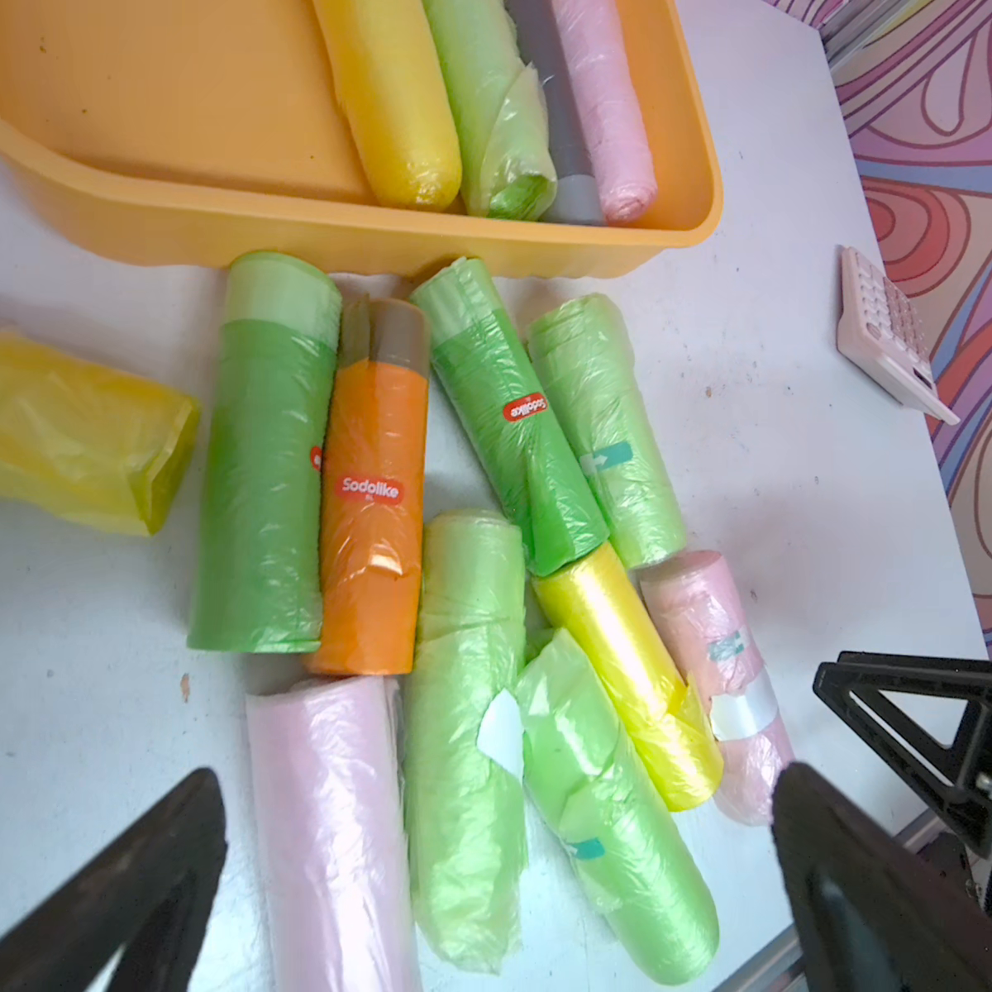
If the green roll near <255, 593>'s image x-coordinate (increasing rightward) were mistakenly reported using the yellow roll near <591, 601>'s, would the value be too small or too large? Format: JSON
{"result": "too large"}
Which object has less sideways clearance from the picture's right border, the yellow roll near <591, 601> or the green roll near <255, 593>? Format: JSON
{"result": "the yellow roll"}
